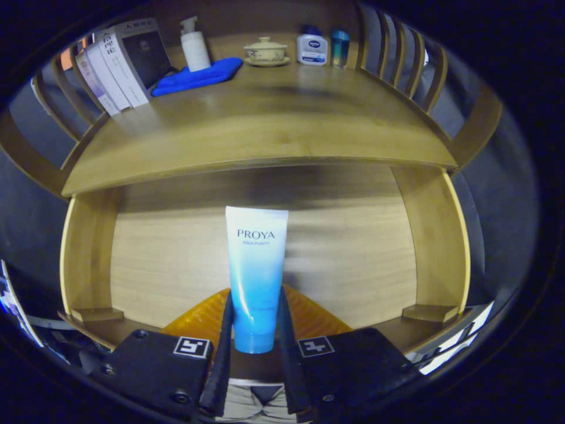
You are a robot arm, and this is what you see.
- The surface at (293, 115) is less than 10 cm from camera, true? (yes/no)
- No.
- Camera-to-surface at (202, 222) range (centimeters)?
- Approximately 24 cm.
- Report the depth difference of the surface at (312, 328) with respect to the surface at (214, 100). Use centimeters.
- Approximately -10 cm.
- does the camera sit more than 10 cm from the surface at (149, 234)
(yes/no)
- Yes.
